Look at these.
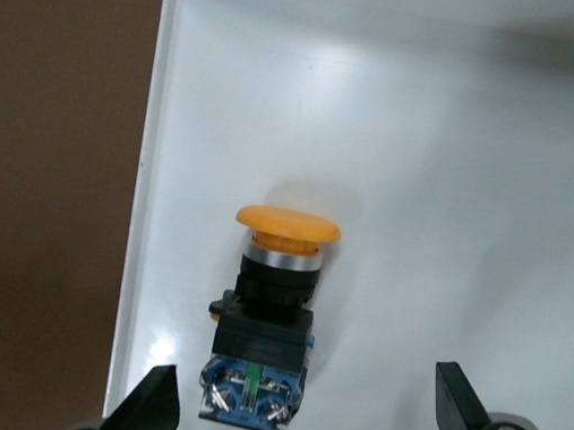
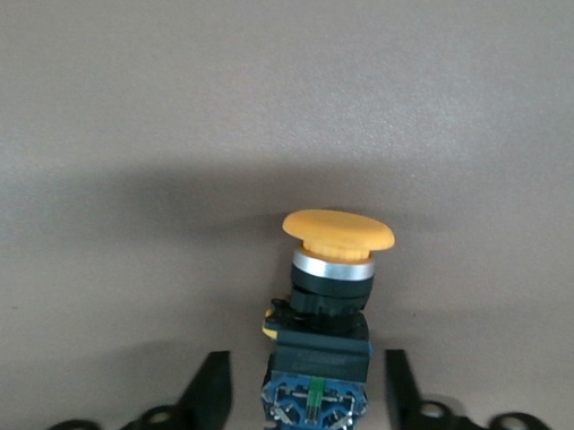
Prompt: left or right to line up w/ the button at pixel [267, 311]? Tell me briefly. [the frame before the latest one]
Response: I'd say left.

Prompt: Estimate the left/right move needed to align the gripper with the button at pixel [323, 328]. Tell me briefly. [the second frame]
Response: About 0.6cm to the right.

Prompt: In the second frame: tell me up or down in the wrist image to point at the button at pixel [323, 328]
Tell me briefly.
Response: Head up to aim at the button at pixel [323, 328].

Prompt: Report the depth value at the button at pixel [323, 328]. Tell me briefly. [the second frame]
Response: 15.8cm.

